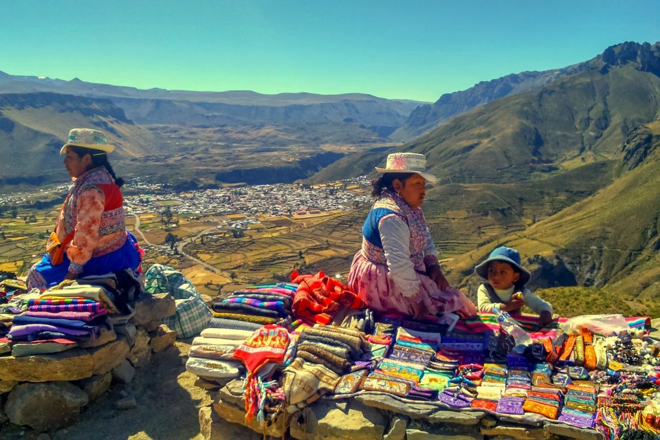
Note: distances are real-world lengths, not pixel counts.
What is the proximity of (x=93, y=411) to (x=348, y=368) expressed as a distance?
256cm

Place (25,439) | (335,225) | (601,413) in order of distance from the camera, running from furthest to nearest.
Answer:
(335,225) > (25,439) > (601,413)

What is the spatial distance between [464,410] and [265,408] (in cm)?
157

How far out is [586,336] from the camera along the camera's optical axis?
13.9ft

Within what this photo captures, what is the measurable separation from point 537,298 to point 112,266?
4.83 m

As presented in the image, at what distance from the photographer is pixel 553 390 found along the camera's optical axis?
342cm

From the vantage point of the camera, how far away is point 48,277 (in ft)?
16.7

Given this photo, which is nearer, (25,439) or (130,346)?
(25,439)

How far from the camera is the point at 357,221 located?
244 feet

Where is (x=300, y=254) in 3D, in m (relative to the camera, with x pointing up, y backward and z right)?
(-4.29, -55.50, -3.77)

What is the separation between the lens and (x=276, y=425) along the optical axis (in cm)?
361

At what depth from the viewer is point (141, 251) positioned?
5703 mm

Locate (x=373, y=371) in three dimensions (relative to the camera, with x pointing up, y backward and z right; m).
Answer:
(-1.34, -3.89, 0.39)

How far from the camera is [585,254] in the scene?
47.9 meters

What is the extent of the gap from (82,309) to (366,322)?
2.82m

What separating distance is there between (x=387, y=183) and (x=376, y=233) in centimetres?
63

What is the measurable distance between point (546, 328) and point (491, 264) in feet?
2.91

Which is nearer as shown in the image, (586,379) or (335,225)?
(586,379)

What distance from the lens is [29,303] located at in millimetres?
4336

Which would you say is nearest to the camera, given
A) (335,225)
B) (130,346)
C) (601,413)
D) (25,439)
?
(601,413)

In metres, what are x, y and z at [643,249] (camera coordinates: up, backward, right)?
(-3.16, -46.53, 33.18)

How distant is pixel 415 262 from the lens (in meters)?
5.00

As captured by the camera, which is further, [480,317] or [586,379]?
[480,317]
